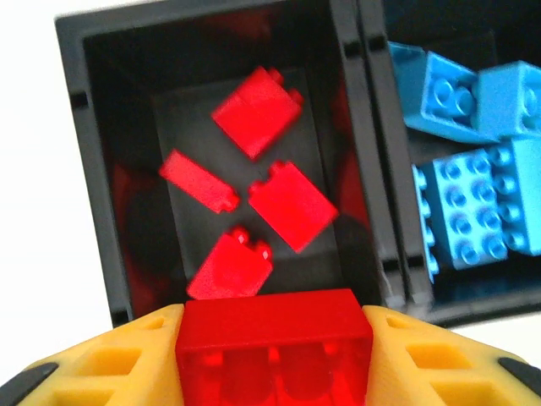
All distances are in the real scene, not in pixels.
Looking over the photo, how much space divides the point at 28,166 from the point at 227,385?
0.685 feet

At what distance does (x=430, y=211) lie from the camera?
198mm

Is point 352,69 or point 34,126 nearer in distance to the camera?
point 352,69

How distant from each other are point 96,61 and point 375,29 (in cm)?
11.7

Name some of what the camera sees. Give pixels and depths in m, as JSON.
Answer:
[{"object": "red lego", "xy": [275, 338], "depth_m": 0.073}]

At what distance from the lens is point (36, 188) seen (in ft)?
0.691

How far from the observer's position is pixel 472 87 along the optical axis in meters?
0.177

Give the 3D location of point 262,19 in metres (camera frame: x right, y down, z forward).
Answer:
(-0.004, -0.080, 0.146)

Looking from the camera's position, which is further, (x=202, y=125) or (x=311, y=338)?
(x=202, y=125)

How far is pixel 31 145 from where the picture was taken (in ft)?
0.689

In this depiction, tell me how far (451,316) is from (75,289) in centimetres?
22.3

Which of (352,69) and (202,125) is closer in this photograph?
(352,69)

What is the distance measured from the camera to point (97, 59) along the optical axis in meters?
0.142

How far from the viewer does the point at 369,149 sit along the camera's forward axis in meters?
0.133

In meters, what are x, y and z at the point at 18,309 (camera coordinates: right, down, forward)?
(-0.164, 0.070, 0.213)

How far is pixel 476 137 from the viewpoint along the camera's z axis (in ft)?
0.594

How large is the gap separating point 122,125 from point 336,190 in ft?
0.374

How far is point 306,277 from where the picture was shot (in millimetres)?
211
